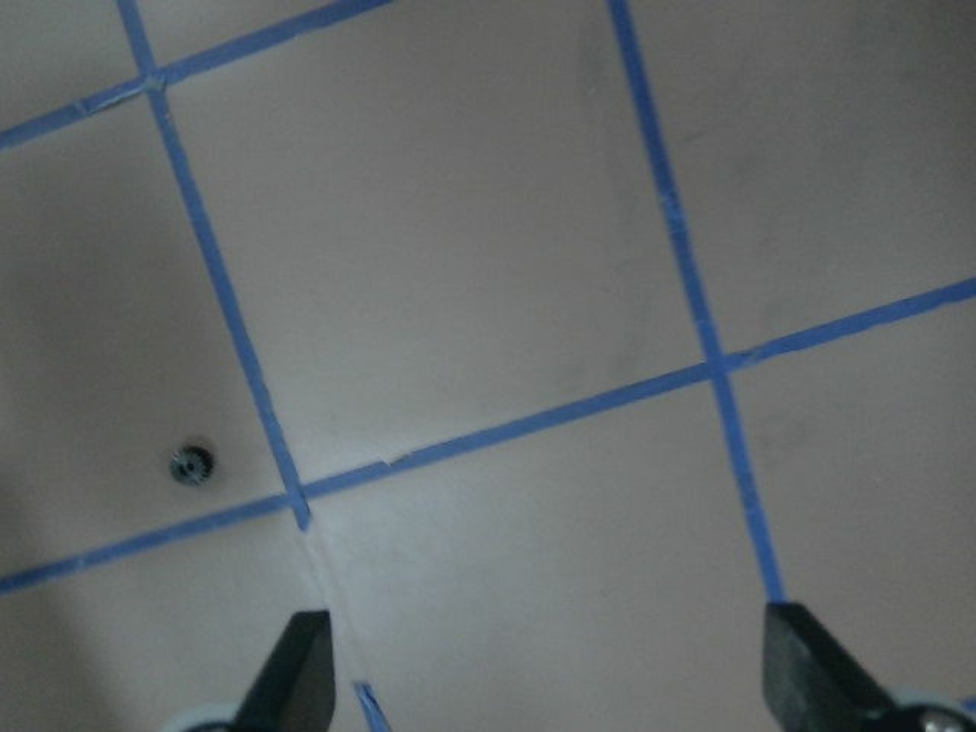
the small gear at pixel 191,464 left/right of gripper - Left
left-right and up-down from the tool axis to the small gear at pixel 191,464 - Left 18.3cm and down 2.5cm
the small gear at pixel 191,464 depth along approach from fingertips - 24.2cm
